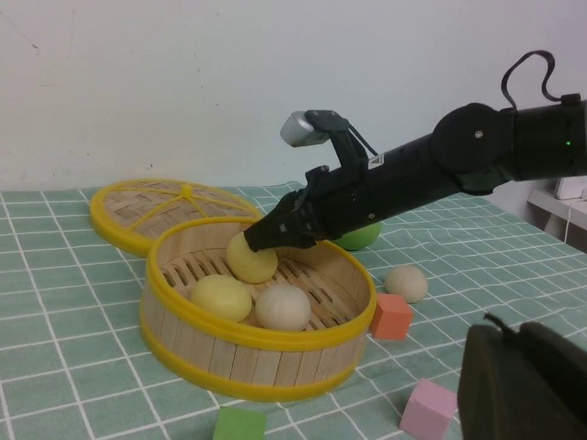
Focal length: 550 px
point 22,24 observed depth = 64 cm
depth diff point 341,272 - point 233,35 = -19 cm
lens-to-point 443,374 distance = 54 cm
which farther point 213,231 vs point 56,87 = point 56,87
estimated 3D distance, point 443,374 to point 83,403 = 33 cm
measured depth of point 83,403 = 41 cm
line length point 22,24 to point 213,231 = 33 cm
